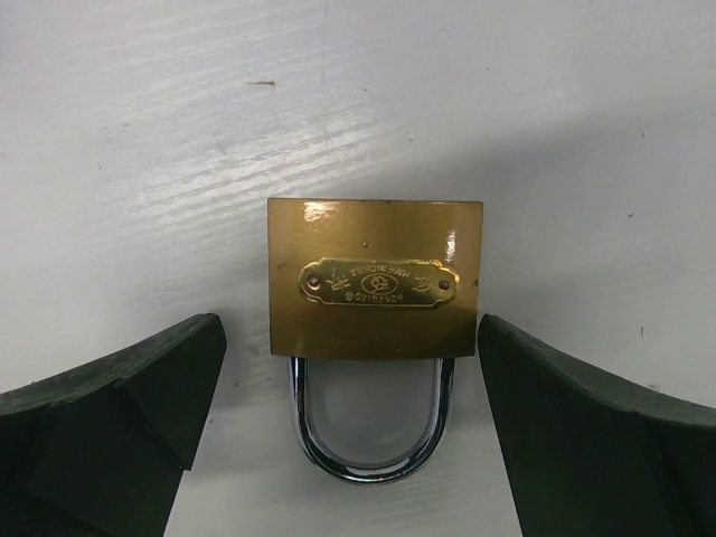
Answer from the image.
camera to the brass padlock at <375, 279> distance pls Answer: 13.5cm
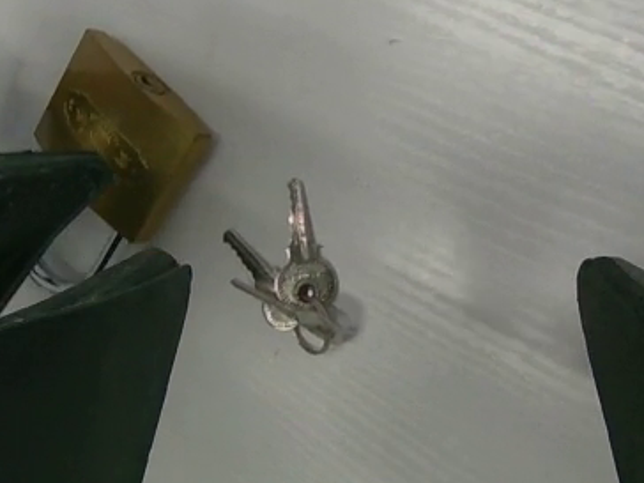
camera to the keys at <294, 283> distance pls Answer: 23.1cm
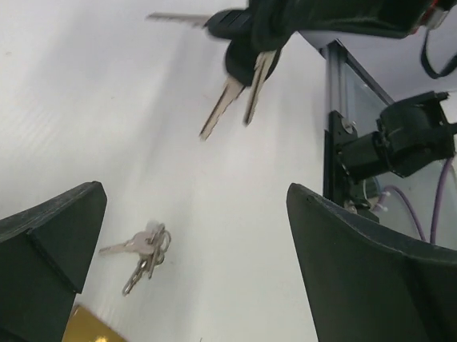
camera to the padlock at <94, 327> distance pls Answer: 19.1cm
